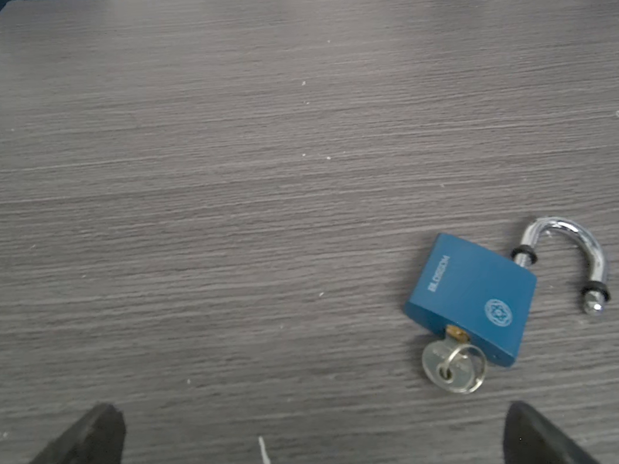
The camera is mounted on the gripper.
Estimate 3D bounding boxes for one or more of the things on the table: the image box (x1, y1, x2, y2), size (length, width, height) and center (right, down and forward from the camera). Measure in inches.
- blue padlock: [404, 217, 609, 393]; [3.5, 2.0, 0.7]; [3.2, 0.9, 6.8] in

